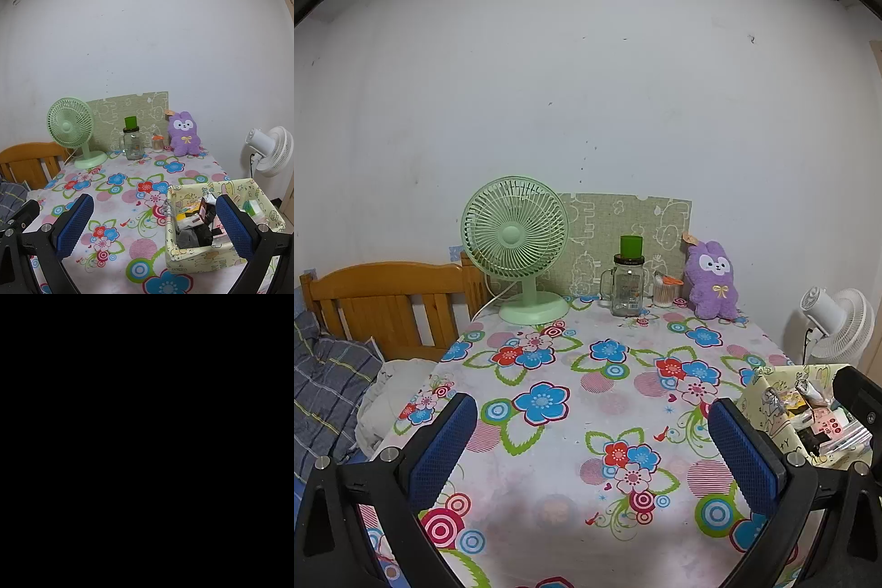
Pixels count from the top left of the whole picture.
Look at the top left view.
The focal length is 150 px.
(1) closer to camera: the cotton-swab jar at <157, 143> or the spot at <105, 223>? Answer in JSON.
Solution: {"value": "spot at <105, 223>"}
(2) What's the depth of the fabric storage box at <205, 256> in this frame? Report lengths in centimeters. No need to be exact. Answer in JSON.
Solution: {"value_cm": 16}
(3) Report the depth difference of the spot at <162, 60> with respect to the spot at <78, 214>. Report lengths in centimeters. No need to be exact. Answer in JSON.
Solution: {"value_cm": 57}
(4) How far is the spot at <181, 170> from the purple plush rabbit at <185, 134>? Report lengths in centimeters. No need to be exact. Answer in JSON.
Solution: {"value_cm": 18}
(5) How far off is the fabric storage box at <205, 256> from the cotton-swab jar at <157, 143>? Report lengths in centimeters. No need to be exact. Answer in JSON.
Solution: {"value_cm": 58}
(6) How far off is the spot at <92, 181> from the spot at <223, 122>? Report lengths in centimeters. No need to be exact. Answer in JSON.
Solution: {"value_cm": 71}
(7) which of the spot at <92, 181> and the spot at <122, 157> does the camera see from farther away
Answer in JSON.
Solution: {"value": "spot at <122, 157>"}
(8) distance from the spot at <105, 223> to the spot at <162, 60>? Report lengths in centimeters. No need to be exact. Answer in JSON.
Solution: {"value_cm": 72}
